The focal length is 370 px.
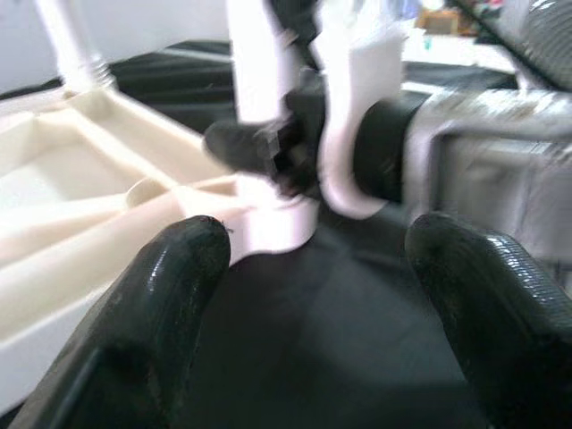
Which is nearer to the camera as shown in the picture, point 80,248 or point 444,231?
point 444,231

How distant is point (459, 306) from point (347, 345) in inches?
4.69

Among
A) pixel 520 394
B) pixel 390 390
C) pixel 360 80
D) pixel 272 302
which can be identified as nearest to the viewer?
pixel 520 394

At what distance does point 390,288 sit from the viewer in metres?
0.214

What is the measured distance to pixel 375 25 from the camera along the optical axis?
0.428 feet

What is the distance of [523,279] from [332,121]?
0.091 m

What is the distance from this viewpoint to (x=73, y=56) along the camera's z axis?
0.373m

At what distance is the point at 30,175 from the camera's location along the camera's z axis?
0.310 m

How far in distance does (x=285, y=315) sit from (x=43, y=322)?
11.9 centimetres

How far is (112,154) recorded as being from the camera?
12.08 inches

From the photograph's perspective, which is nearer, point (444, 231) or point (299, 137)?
point (444, 231)

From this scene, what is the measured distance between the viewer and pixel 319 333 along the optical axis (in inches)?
7.59

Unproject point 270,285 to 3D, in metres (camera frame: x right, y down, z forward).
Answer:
(-0.011, 0.044, 0.222)

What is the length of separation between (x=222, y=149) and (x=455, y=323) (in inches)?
5.34

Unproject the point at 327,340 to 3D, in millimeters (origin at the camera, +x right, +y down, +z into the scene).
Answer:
(20, 66, 189)

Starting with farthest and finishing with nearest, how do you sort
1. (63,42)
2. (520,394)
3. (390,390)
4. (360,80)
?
(63,42) → (390,390) → (360,80) → (520,394)

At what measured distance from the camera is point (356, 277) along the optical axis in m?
0.222

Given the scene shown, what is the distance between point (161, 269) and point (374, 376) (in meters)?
0.139

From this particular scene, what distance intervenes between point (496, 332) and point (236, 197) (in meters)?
0.177

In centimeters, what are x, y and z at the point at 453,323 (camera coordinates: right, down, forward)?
(3.6, 2.4, 8.0)

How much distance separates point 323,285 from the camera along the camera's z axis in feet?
0.719

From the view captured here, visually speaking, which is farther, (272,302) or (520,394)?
(272,302)

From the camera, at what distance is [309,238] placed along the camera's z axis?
9.89 inches
